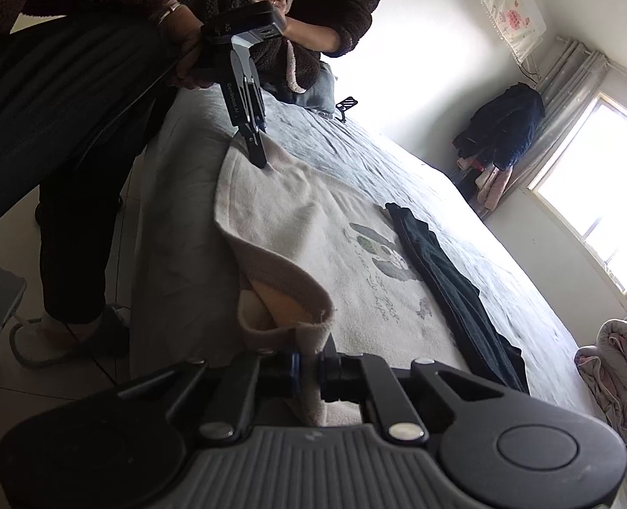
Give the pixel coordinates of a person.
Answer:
(69, 188)

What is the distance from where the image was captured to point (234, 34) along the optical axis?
28.2 cm

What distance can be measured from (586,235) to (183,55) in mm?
2931

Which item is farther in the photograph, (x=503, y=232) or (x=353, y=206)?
(x=503, y=232)

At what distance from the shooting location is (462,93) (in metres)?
2.279

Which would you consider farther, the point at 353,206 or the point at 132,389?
the point at 353,206

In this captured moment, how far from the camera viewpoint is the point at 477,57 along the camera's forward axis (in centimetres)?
203.1

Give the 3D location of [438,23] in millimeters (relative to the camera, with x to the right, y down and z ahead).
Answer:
(896, -1664, 1760)

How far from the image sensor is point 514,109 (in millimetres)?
2155

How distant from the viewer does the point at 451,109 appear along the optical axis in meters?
2.372

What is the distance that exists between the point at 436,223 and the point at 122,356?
0.747 meters

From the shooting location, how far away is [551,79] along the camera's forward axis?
2.073m

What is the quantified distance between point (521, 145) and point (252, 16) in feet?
8.812

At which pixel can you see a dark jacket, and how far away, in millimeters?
(505, 123), 2198 millimeters

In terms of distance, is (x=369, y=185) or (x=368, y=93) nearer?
(x=369, y=185)

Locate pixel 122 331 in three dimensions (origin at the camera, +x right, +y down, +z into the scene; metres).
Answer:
(-0.307, 0.124, 0.447)

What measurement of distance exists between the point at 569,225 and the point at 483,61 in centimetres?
152.8

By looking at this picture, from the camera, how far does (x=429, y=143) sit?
2.571 metres

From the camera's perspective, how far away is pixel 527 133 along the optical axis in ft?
6.993
